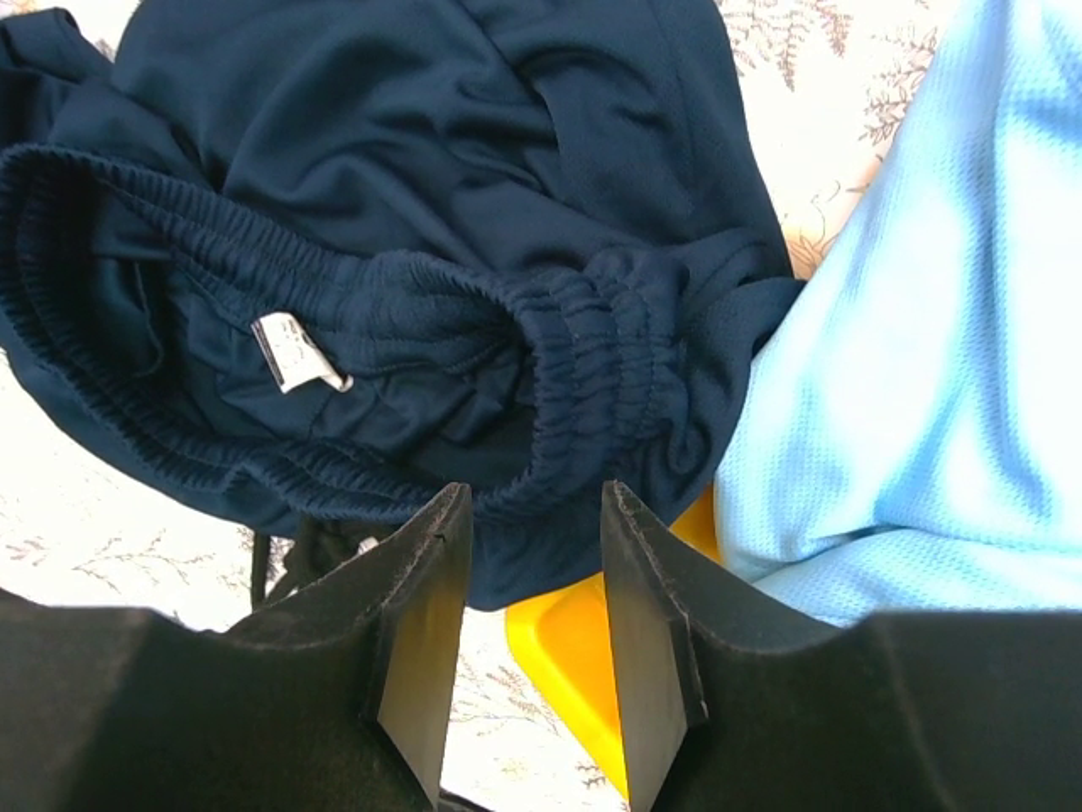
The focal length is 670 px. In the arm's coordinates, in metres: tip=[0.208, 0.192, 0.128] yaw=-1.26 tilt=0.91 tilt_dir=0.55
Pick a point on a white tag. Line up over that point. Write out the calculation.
White tag: at (295, 359)
Going straight down, the gripper lands at: (558, 489)
Error right in the image: about -0.124 m
Error up in the image: about 0.040 m
Image right, in the arm's axes = (cos(yaw), sin(yaw)) = (cos(-1.26), sin(-1.26)) = (0.306, -0.952)
Image up, in the arm's axes = (-sin(yaw), cos(yaw)) = (0.952, 0.306)
Move = error right * image right + error up * image up = -0.124 * (0.306, -0.952) + 0.040 * (0.952, 0.306) = (0.000, 0.130) m
New position = tip + move = (0.208, 0.192) + (0.000, 0.130) = (0.208, 0.322) m
Distance to move = sqrt(0.000^2 + 0.130^2) = 0.130 m
Lined up to begin with (within 0.02 m)? 0.130 >= 0.02, so no
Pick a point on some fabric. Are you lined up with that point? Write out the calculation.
Fabric: at (900, 472)
Going straight down, the gripper lands at: (558, 489)
Error right in the image: about 0.085 m
Error up in the image: about 0.004 m
Image right, in the arm's axes = (cos(yaw), sin(yaw)) = (cos(-1.26), sin(-1.26)) = (0.306, -0.952)
Image up, in the arm's axes = (-sin(yaw), cos(yaw)) = (0.952, 0.306)
Move = error right * image right + error up * image up = 0.085 * (0.306, -0.952) + 0.004 * (0.952, 0.306) = (0.030, -0.080) m
New position = tip + move = (0.208, 0.192) + (0.030, -0.080) = (0.238, 0.112) m
Distance to move = sqrt(0.030^2 + (-0.080)^2) = 0.085 m
Lined up (within 0.02 m)? 0.085 >= 0.02, so no
